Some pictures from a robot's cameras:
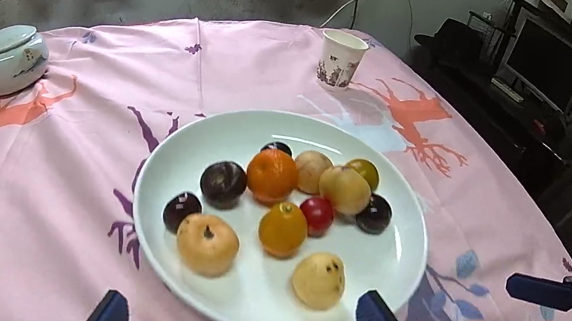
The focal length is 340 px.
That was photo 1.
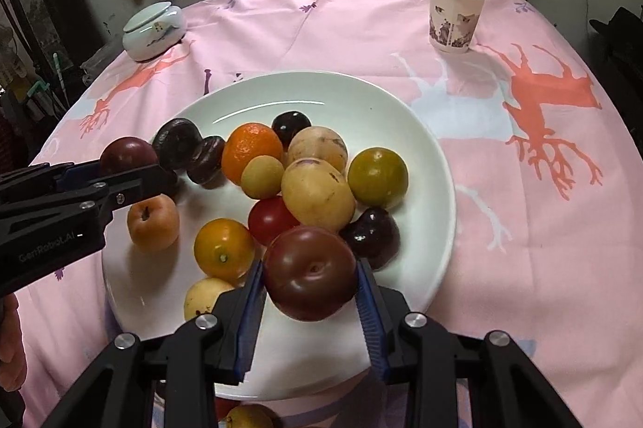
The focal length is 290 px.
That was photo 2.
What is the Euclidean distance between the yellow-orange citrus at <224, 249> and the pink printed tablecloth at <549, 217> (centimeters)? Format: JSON {"estimate_cm": 22.2}
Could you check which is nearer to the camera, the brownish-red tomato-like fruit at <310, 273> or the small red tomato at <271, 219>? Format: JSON {"estimate": "brownish-red tomato-like fruit"}
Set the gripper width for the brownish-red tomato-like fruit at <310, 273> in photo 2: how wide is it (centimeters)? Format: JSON {"estimate_cm": 3.6}
